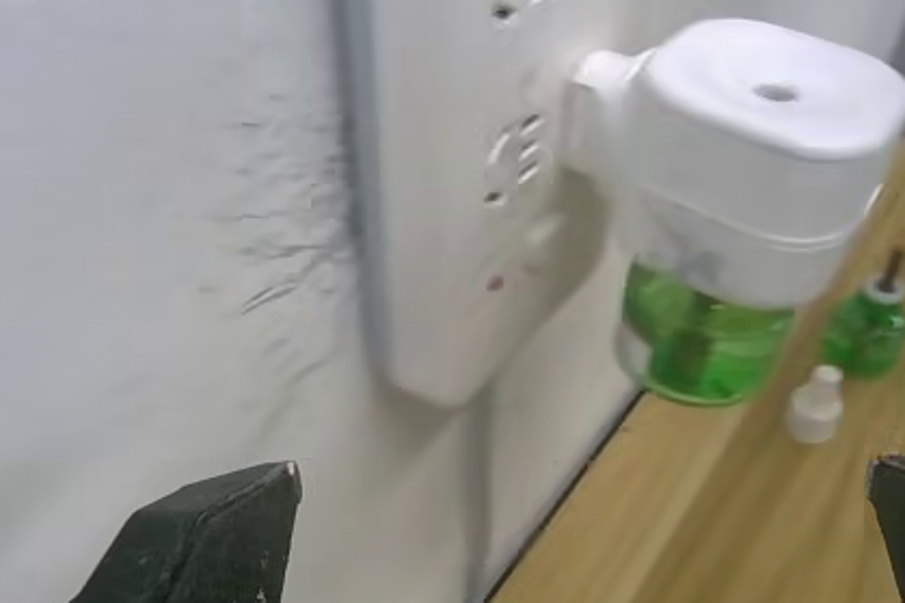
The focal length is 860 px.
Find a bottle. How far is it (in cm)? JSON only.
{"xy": [698, 349], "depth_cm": 20.9}
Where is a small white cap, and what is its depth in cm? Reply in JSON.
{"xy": [817, 405], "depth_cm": 44.0}
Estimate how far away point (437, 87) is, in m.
0.17
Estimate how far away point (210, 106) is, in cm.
15.0
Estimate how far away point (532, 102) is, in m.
0.20
